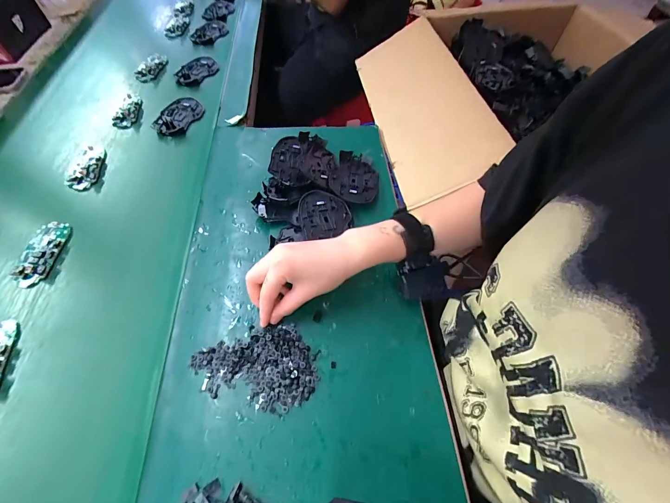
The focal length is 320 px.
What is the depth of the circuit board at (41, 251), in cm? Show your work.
Opposite edges: (59, 222), (22, 288)
Real span ≈ 10.1 cm
Span in pixels = √((59 - 22)² + (288 - 222)²) = 76 px
Distance = focal length × real span / span in pixels = 320 × 10.1 / 76 = 42.5 cm
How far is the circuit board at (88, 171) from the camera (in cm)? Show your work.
Opposite edges: (98, 146), (76, 191)
Real span ≈ 8.2 cm
Span in pixels = √((98 - 76)² + (191 - 146)²) = 50 px
Distance = focal length × real span / span in pixels = 320 × 8.2 / 50 = 52.5 cm
